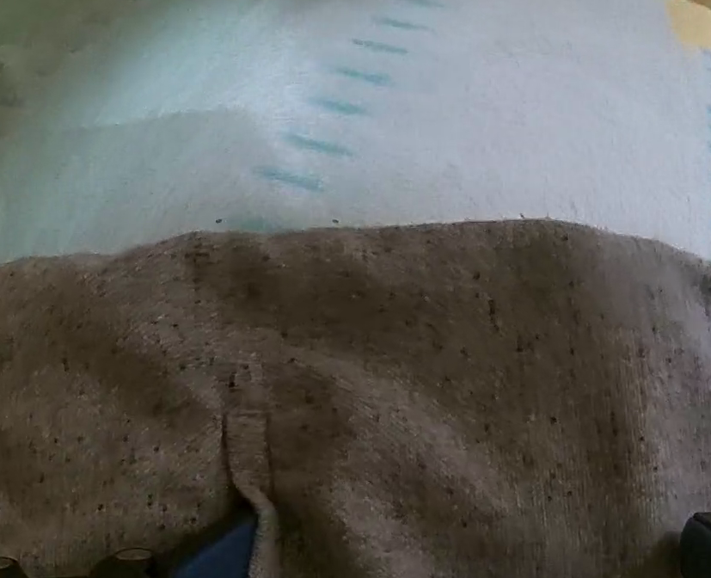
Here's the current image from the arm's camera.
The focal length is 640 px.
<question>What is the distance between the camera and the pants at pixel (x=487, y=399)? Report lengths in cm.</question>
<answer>~14.1 cm.</answer>
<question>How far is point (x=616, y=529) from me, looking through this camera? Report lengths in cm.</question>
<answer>~12.5 cm.</answer>
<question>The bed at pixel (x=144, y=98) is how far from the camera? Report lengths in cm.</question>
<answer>~23.9 cm.</answer>
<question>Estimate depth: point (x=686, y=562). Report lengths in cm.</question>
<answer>~11.5 cm.</answer>
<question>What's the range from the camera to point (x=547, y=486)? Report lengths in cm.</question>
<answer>~13.0 cm.</answer>
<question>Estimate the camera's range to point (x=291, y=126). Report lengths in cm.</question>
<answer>~22.8 cm.</answer>
